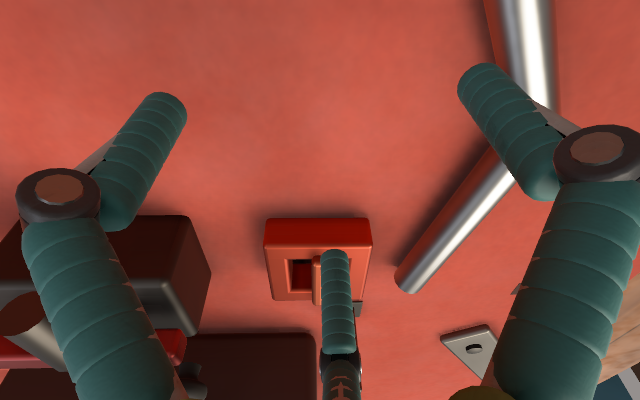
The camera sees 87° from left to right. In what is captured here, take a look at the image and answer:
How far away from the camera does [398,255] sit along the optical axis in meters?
0.246

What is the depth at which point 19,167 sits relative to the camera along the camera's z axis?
0.595 feet

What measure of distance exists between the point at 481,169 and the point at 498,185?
1.1 cm

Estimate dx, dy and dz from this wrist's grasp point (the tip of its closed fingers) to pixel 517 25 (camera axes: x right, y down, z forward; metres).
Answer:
(0.066, -0.046, -0.014)

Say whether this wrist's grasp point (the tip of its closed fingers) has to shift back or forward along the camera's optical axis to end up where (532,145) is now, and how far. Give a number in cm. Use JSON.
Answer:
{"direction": "back", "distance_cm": 5.6}

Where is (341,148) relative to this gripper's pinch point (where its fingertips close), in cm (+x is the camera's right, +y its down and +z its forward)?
(0.9, -1.3, 4.7)

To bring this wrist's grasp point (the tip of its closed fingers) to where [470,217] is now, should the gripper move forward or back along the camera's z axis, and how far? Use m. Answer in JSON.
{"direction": "forward", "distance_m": 0.056}

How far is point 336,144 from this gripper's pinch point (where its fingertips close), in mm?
48

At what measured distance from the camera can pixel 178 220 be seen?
207 mm

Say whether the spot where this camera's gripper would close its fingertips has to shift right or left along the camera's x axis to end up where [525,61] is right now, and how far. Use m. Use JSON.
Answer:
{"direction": "right", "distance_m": 0.074}

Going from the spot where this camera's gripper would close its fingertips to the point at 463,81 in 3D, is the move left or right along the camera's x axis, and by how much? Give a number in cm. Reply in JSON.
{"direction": "right", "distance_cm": 4.1}

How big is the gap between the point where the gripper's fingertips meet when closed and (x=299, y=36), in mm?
54

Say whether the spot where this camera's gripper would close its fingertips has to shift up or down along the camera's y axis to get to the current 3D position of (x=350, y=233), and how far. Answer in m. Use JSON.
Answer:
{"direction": "down", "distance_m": 0.034}

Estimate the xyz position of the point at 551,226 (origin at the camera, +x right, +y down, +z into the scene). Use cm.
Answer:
(4.3, 0.5, 6.2)

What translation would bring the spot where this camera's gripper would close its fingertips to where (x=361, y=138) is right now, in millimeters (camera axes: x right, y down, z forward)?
(19, -18, 43)

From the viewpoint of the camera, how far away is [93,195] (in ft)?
0.232

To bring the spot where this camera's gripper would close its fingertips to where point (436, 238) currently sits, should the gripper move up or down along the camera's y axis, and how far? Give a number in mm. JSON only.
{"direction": "down", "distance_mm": 37}

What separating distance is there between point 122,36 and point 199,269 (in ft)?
0.479

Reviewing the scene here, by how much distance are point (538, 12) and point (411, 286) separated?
0.175 m

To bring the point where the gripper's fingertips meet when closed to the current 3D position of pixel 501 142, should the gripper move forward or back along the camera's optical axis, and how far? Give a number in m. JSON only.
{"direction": "back", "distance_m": 0.048}
